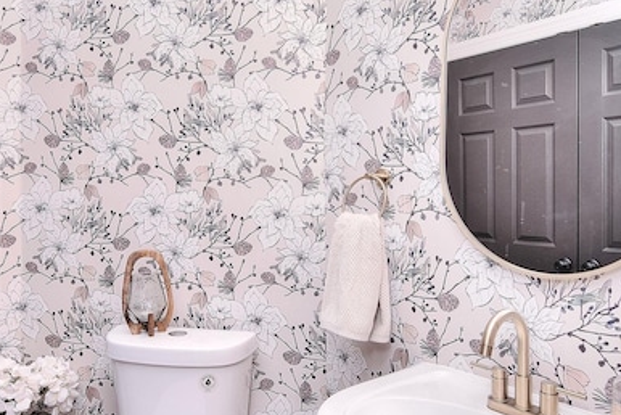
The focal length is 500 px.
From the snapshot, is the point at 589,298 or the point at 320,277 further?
the point at 320,277

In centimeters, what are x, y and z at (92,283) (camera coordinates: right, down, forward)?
(-70, 24, 154)

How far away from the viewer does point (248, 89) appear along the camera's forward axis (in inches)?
58.1

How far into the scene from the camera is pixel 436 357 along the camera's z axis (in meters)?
1.20

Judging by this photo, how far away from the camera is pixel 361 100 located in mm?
1377

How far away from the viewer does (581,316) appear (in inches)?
37.8

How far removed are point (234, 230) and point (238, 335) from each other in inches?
12.0

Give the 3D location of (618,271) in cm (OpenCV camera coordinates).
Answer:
(54, 11, 92)

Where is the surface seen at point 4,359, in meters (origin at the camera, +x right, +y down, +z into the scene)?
(-0.88, 0.43, 1.36)

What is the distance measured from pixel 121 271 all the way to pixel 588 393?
49.0 inches

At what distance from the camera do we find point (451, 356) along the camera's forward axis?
1.17m

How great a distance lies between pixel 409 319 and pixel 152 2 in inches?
47.1

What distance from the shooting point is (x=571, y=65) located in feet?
3.18

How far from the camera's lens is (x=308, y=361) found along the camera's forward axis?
4.85 feet

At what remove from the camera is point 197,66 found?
149 centimetres

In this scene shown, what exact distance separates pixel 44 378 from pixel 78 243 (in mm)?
412

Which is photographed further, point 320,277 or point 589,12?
point 320,277

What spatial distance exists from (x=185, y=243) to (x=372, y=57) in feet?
2.52

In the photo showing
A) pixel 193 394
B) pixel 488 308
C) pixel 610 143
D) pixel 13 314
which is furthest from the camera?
pixel 13 314

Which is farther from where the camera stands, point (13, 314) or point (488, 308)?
point (13, 314)

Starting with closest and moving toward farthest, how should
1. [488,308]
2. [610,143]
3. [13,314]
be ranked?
1. [610,143]
2. [488,308]
3. [13,314]

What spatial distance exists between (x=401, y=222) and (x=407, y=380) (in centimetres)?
38

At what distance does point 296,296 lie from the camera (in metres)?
1.48
